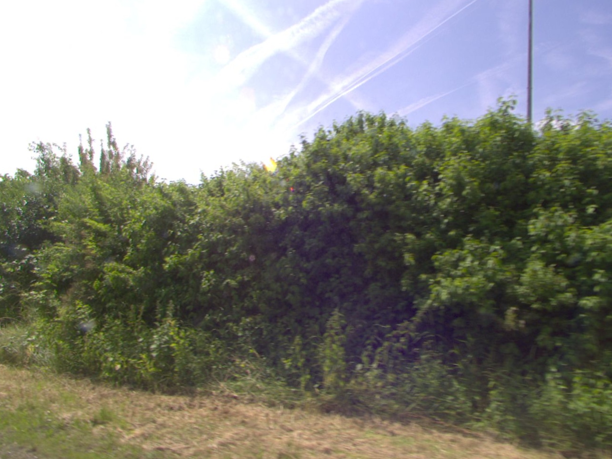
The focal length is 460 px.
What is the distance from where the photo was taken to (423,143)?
22.4 feet

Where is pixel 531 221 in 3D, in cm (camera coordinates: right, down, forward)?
(281, -9, 570)

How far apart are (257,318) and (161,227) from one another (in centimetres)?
300

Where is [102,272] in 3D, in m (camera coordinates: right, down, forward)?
(-3.76, 0.78, 8.71)

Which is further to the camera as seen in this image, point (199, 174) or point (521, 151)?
point (199, 174)

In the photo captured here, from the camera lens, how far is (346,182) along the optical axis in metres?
6.77

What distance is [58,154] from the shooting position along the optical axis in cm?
1768

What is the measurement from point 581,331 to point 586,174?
196cm

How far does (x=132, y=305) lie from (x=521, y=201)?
636 cm

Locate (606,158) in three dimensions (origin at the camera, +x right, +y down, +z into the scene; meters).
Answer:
(3.54, -0.81, 5.41)

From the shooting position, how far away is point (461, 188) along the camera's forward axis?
5.94 m

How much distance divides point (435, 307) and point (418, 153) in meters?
2.75

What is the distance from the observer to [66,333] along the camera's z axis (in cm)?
816

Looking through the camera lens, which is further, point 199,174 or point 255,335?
point 199,174

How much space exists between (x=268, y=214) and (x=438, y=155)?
2.80 meters

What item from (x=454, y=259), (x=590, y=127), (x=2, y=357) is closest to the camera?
(x=454, y=259)

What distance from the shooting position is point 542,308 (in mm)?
4745

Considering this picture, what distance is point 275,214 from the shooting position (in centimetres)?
693

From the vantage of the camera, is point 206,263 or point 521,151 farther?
point 206,263

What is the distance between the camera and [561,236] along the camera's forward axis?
507 cm

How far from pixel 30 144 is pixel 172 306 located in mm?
12992

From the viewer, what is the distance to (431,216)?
6.17 meters

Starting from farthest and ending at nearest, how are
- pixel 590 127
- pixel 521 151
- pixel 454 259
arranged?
1. pixel 521 151
2. pixel 590 127
3. pixel 454 259
